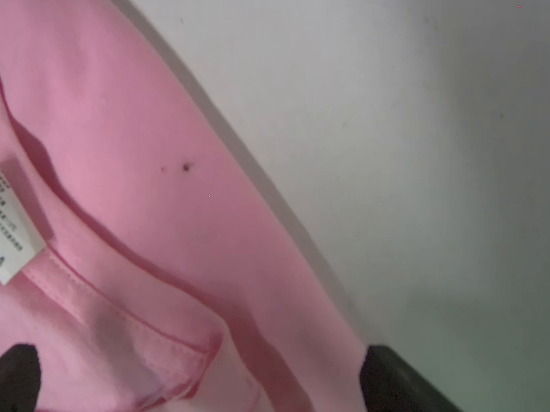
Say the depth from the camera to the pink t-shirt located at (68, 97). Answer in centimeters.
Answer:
Approximately 10.2 centimeters.
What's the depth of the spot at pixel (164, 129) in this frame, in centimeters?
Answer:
It's about 11.1 centimeters away.
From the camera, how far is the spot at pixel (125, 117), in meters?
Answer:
About 0.107 meters.
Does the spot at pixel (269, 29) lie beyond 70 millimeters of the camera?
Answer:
yes
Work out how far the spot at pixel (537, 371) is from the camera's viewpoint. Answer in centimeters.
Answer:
About 15.0 centimeters.
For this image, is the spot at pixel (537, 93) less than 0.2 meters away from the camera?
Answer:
yes
